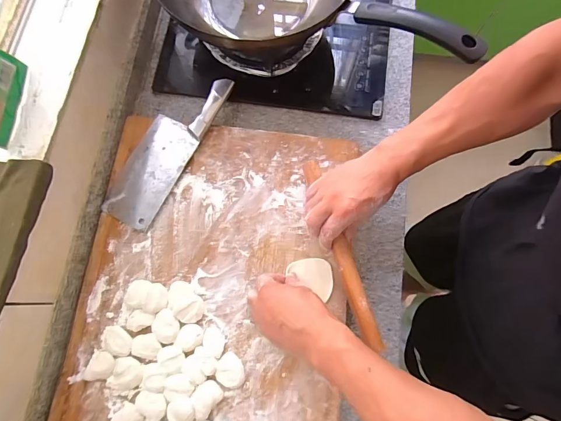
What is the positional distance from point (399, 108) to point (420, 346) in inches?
19.11

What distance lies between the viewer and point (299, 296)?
1.399 feet

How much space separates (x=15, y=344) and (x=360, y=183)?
19.55 inches

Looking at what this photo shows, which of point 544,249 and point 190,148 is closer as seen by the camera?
point 544,249

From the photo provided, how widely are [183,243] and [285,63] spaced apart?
1.179 feet

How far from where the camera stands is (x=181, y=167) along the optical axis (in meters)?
0.555

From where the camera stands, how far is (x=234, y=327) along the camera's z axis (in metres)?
0.504

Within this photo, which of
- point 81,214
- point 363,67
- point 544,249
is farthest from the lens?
point 363,67

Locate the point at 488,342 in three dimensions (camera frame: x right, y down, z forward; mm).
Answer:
(289, 183, 483)

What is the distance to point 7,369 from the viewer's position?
0.447 metres

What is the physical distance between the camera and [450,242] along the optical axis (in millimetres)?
596

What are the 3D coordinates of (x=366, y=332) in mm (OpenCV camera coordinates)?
(114, 162, 462)

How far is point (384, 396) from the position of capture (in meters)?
0.330

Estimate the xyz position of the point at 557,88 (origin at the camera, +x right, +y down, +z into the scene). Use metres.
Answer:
(0.293, -0.129, 0.369)

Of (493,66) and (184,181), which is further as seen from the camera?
(184,181)

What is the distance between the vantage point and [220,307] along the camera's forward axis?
0.510 m

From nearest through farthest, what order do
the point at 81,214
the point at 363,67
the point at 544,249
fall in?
the point at 544,249 < the point at 81,214 < the point at 363,67

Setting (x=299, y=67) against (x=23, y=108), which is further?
(x=299, y=67)

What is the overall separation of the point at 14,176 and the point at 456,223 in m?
0.659

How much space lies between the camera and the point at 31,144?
1.441 ft

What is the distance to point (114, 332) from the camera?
0.498m

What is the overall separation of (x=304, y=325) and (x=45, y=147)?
389mm

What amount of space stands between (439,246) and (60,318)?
0.619 metres
